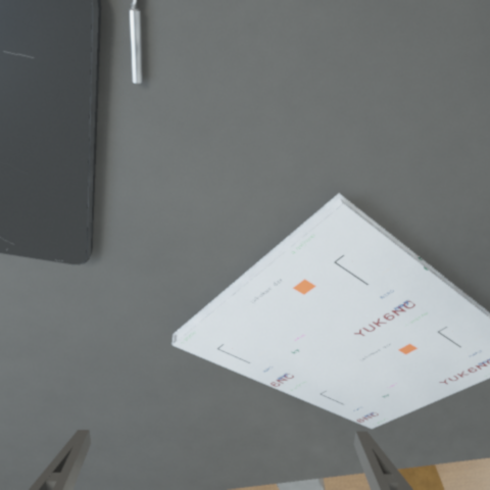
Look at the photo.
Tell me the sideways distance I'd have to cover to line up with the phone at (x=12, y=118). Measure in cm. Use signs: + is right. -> -9
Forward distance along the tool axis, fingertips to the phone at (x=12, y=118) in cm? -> 7
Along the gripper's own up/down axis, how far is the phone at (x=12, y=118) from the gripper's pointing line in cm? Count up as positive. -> 11
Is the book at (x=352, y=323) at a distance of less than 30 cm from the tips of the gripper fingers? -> yes
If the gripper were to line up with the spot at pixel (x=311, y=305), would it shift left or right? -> right
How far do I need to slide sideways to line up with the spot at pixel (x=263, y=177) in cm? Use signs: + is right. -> 2
